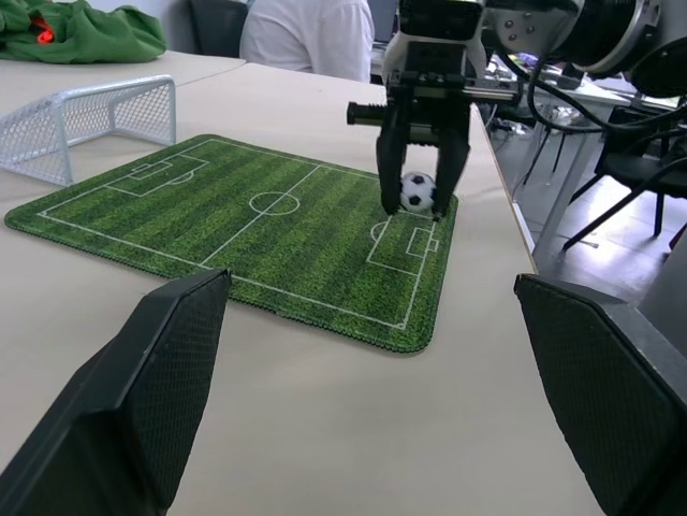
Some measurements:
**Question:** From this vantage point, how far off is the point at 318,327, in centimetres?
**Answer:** 20.6

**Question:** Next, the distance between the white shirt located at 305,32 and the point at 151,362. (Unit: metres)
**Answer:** 1.031

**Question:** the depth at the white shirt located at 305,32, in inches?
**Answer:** 37.3

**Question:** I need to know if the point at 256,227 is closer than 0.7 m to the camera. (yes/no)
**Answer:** Yes

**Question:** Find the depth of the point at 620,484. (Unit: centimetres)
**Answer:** 6.4

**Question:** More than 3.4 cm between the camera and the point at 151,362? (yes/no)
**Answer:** Yes

